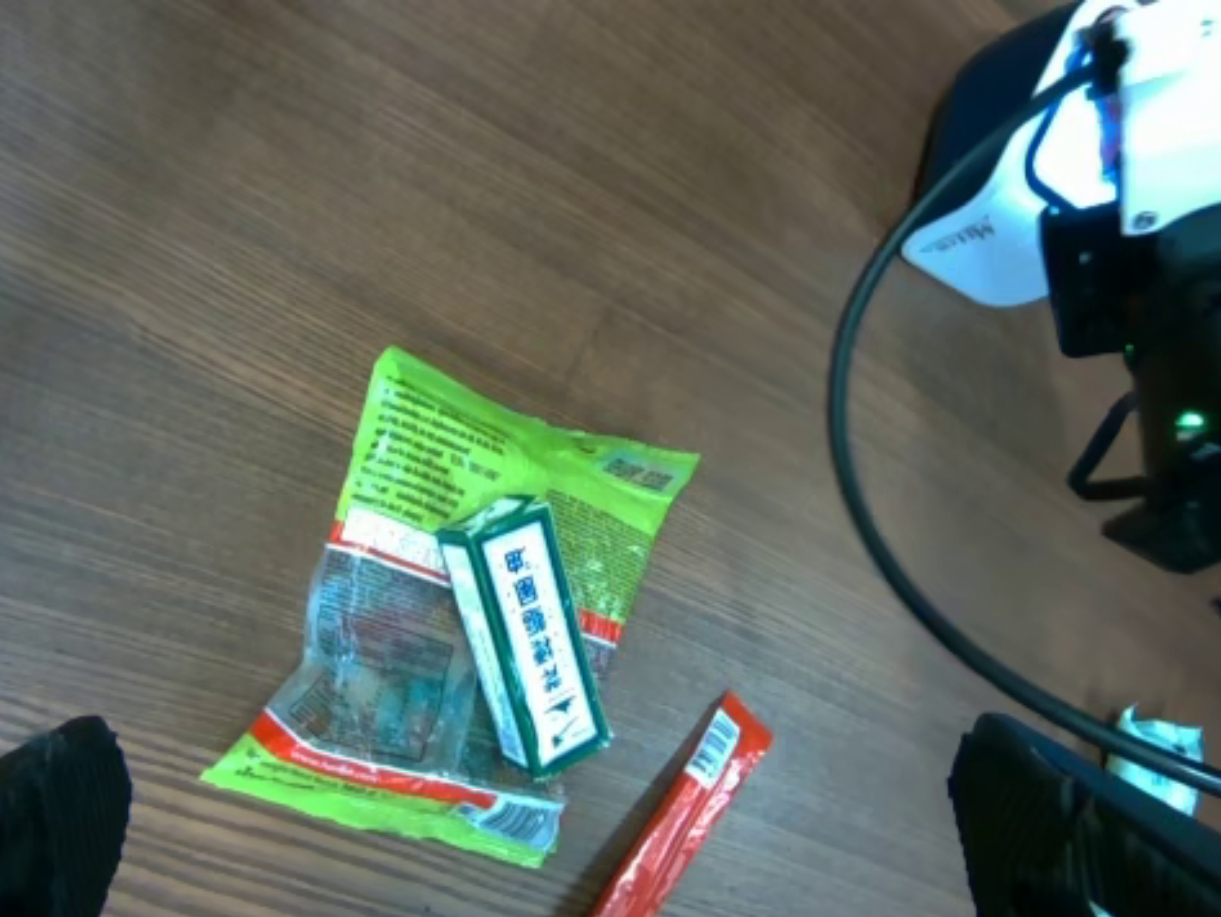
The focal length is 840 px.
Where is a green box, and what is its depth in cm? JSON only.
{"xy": [501, 549], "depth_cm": 28.4}
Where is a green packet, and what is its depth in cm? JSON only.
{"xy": [369, 750], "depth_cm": 28.2}
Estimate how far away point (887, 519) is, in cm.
42.7
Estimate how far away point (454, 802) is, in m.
0.30
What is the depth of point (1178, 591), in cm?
53.8
